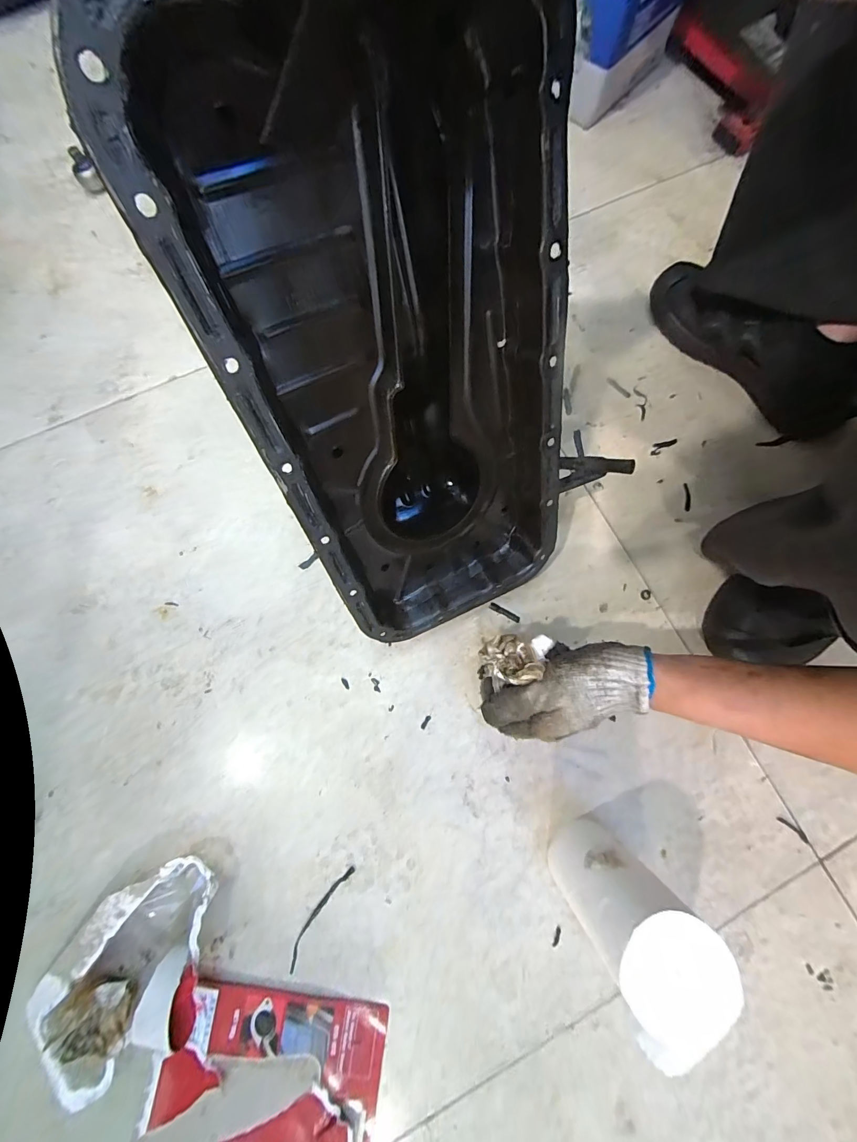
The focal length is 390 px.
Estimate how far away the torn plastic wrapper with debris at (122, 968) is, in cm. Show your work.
Endpoints: (202, 860), (49, 1082)
Real size ~ 24.0 cm
Apparent size = sqrt((202 - 49)**2 + (1082 - 860)**2) = 270 px
Depth = focal length * real size / apparent size = 390 * 24.0 / 270 = 34.7 cm
